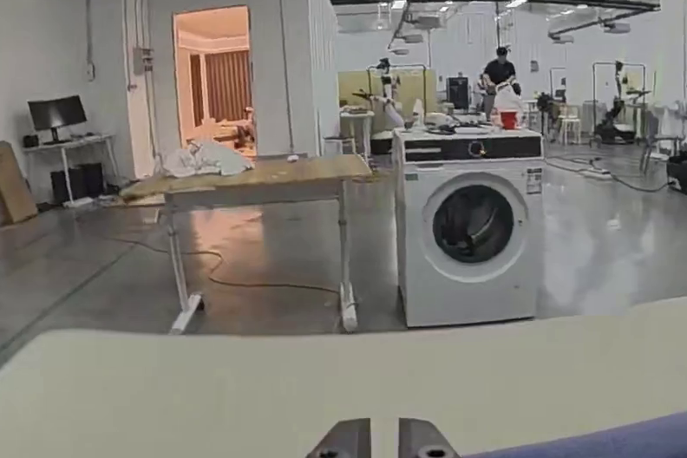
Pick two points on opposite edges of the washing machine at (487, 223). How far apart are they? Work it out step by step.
Actual size ≈ 61.7 cm
Edges: (397, 229), (542, 221)
Apparent size = √((542 - 397)² + (229 - 221)²) = 145 px
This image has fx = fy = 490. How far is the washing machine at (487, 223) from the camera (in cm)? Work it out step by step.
Depth = focal length × actual size / apparent size = 490 × 61.7 / 145 = 208.5 cm
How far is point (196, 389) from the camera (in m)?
0.754
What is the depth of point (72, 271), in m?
2.909
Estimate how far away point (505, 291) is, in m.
2.062
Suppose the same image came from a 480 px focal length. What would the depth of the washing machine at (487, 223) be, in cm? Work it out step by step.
Depth = focal length × actual size / apparent size = 480 × 61.7 / 145 = 204.2 cm
